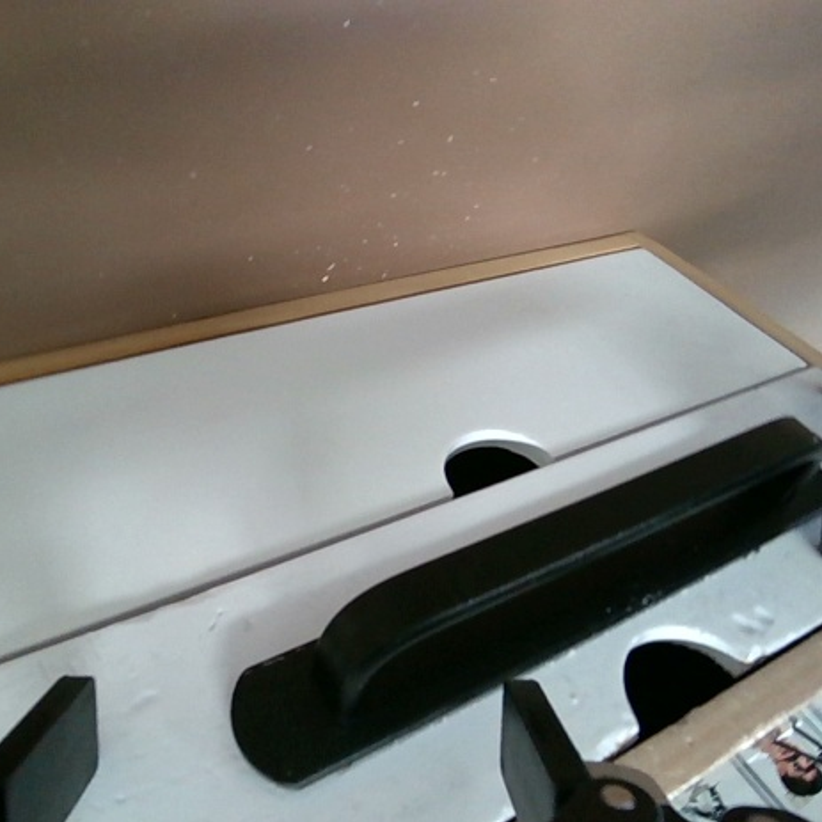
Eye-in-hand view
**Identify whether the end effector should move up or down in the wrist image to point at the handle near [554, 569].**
Up.

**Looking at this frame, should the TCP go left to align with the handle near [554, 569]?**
No.

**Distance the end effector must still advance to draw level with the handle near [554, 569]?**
1.8 cm.

